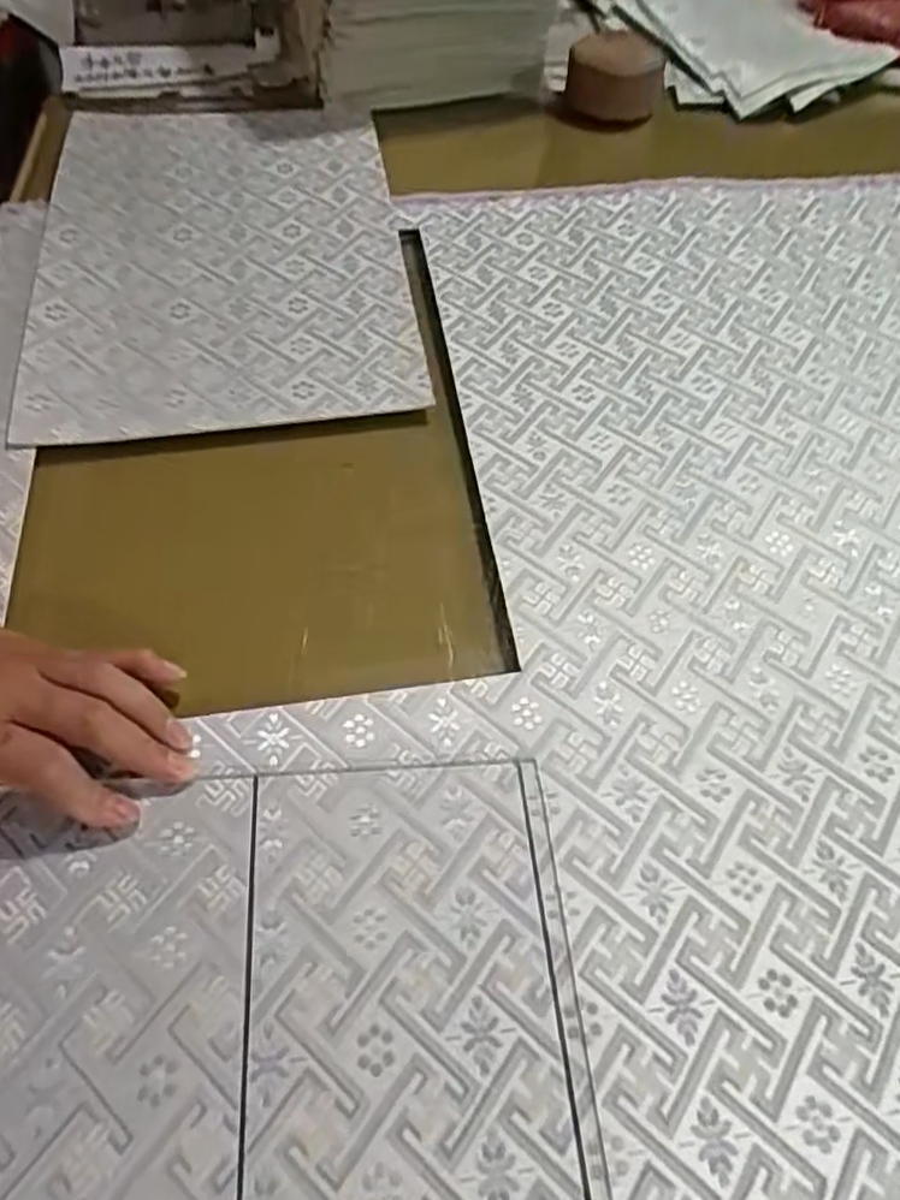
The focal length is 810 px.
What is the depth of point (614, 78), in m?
0.736
